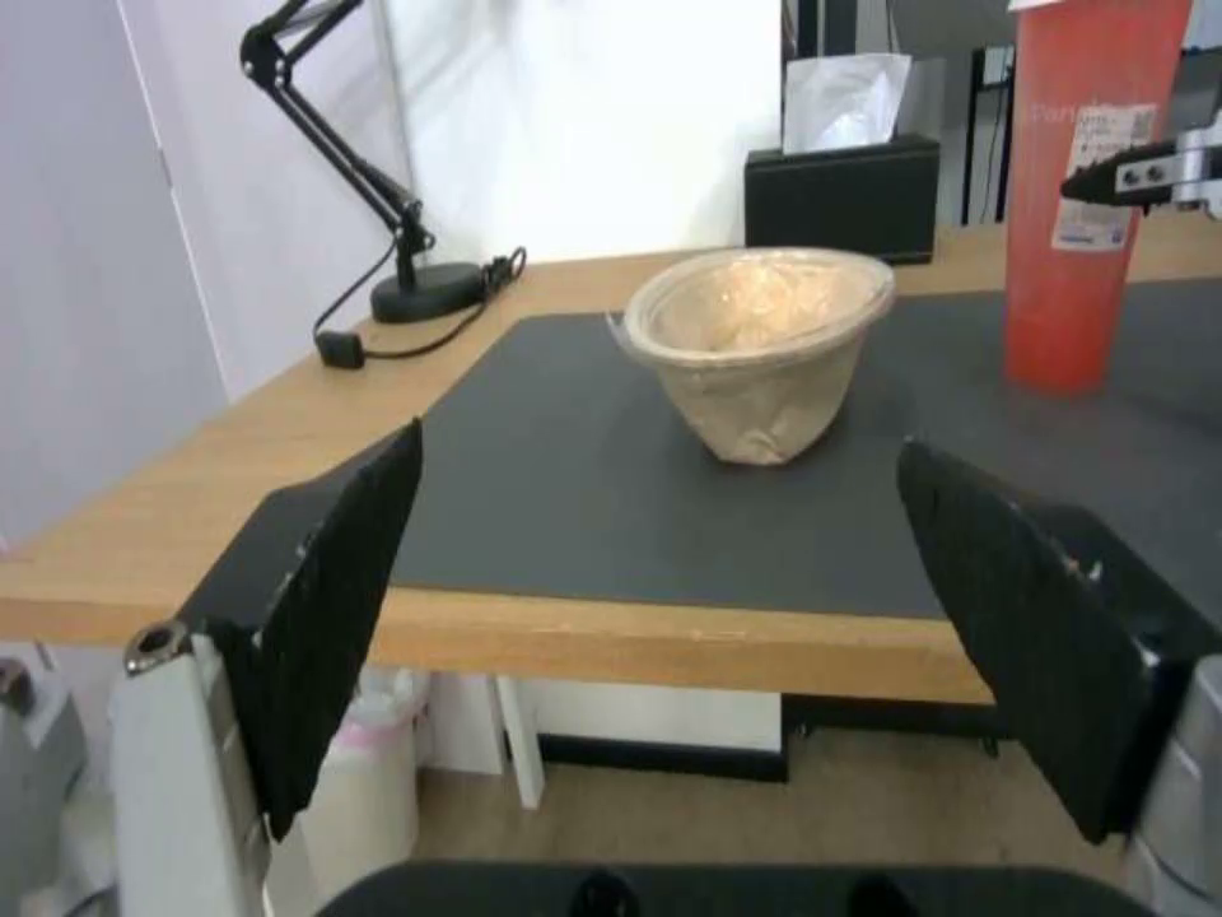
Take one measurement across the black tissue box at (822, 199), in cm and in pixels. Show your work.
Actual span ≈ 19.5 cm
Endpoints: (745, 199), (936, 199)
Span in pixels = 936 - 745 = 191 px
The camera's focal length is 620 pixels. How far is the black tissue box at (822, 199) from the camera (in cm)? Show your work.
Depth = focal length · actual span / span in pixels = 620 · 19.5 / 191 = 63.3 cm
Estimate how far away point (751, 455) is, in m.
0.356
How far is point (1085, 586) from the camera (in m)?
0.081
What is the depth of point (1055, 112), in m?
0.338
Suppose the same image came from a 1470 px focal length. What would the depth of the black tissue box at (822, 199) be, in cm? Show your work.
Depth = focal length · actual span / span in pixels = 1470 · 19.5 / 191 = 150.1 cm
